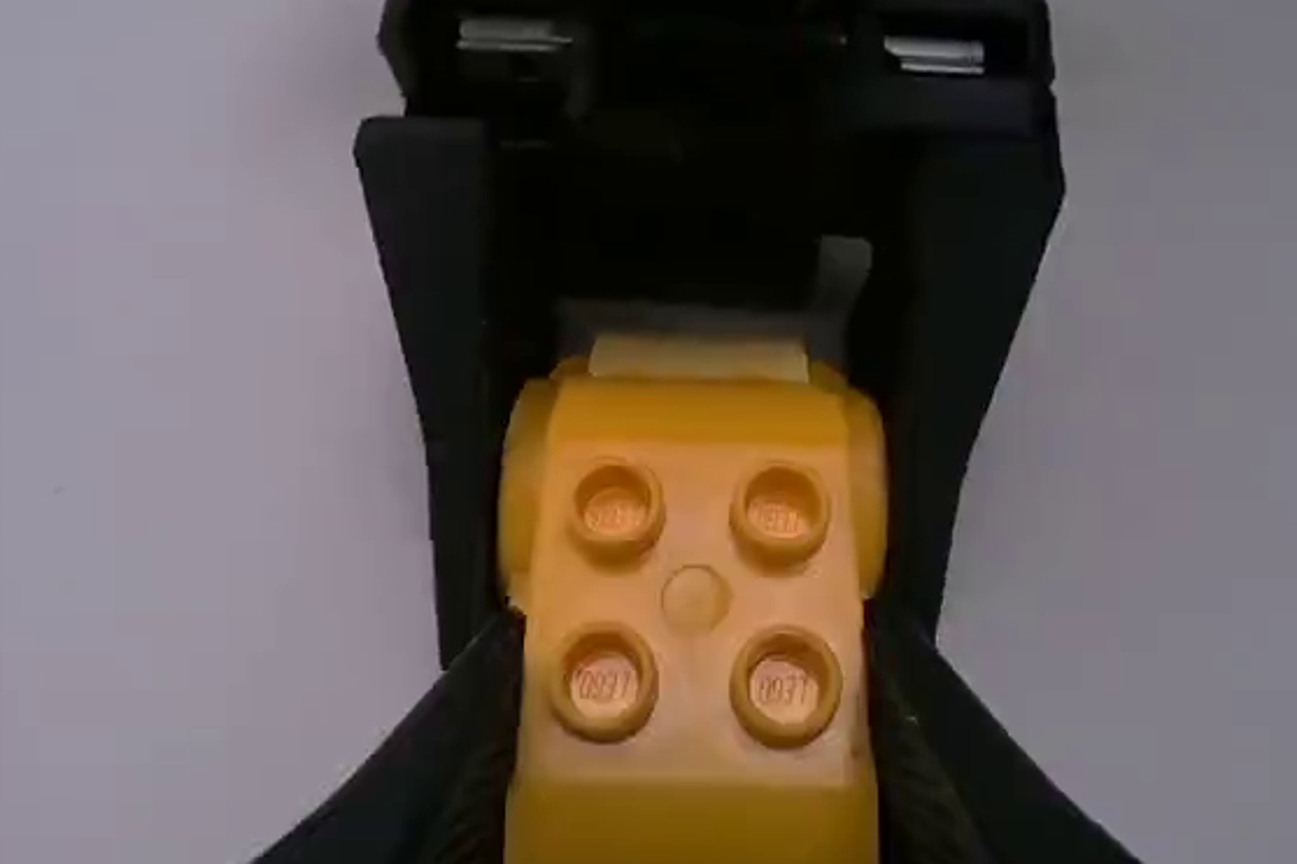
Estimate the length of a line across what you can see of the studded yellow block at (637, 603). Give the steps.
Real span ≈ 3.6 cm
Endpoints: (511, 603), (865, 603)
Span in the image = 865 − 511 = 354 px
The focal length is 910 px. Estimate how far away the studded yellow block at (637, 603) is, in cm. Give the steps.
Depth = focal length × real span / span in the image = 910 × 3.6 / 354 = 9.3 cm
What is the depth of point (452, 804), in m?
0.061
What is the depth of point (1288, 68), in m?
0.249
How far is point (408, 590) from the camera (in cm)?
15.1
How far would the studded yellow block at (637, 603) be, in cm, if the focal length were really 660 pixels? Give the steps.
Depth = focal length × real span / span in the image = 660 × 3.6 / 354 = 6.7 cm
